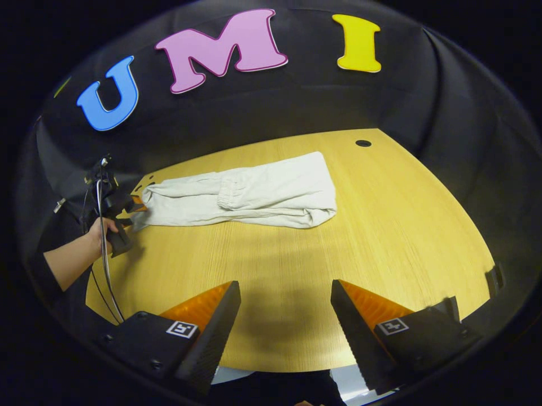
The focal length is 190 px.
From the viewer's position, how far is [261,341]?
0.199 m

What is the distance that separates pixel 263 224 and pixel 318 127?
1.617ft

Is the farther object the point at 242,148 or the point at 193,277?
the point at 242,148

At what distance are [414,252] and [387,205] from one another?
0.133 metres

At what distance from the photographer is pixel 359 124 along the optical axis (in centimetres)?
59.9

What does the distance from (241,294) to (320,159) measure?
39.5cm

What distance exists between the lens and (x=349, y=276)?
9.87 inches

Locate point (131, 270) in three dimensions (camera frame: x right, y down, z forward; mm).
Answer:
(-392, 207, 359)

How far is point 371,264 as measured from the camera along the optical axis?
10.01 inches

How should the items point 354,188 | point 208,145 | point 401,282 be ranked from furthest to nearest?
point 208,145 > point 354,188 > point 401,282

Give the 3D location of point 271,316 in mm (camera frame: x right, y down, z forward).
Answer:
(-1, 201, 231)

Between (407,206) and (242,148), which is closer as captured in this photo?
(407,206)

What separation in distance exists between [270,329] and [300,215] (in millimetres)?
257

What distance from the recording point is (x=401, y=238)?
268 millimetres

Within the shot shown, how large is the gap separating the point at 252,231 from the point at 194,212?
0.188m

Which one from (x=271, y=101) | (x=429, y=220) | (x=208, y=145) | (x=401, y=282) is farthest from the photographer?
(x=208, y=145)

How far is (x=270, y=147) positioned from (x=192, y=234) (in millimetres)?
441

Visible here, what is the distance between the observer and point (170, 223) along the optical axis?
1.492 ft

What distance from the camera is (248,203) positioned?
401mm

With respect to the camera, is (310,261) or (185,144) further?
(185,144)

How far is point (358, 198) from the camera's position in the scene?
0.370 m

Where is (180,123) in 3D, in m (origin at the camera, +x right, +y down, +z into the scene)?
(-0.340, -0.338, 0.553)

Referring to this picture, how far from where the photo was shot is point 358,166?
1.483 feet
